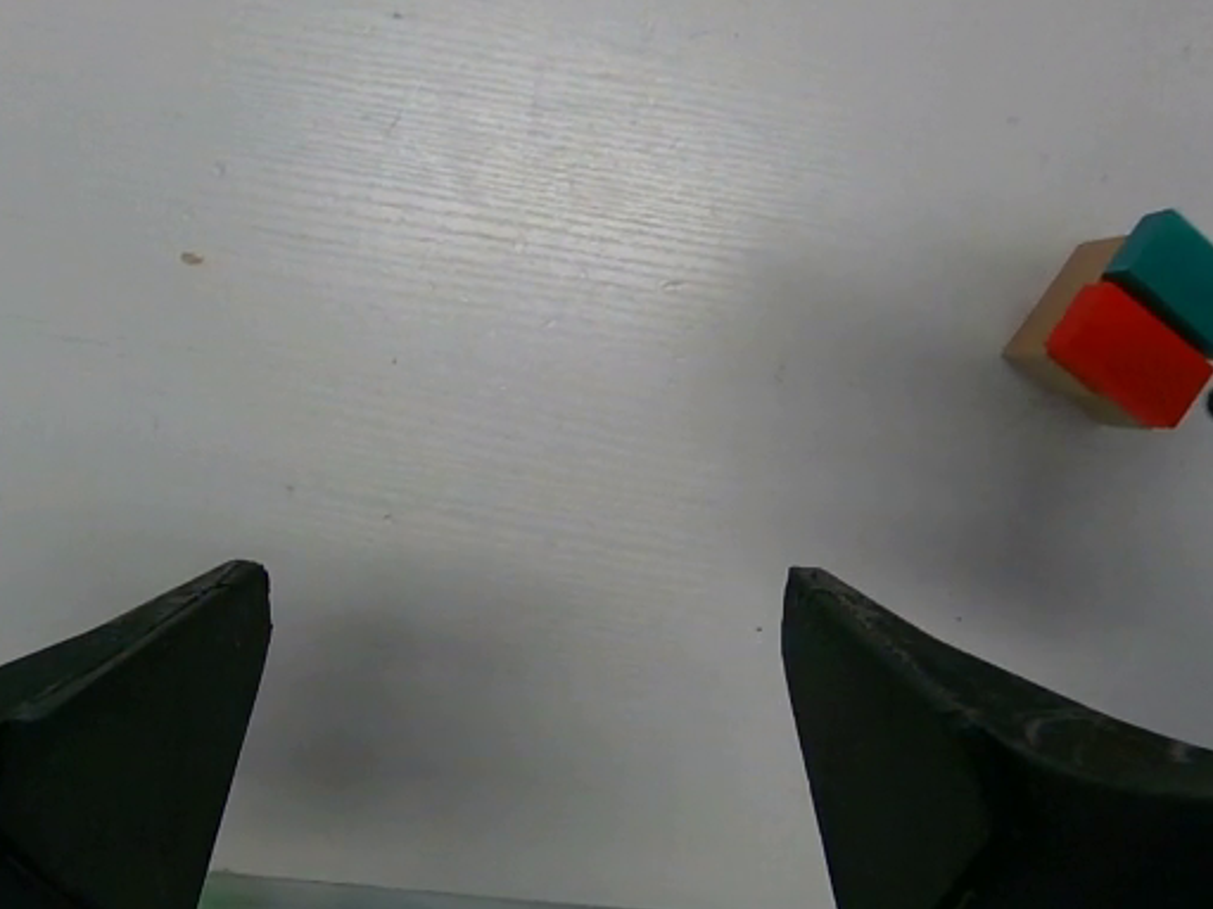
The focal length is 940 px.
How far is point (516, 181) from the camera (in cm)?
30.7
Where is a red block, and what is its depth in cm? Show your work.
Location: (1112, 342)
Edge pixels: (1068, 310), (1190, 405)
Span in the image = sqrt((1190 - 1068)**2 + (405 - 310)**2) = 155 px
True span ~ 5.3 cm
Depth = focal length * true span / span in the image = 940 * 5.3 / 155 = 32.1 cm
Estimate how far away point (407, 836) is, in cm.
33.1
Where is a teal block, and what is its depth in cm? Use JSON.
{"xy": [1171, 269], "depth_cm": 30.0}
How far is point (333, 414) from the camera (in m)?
0.309
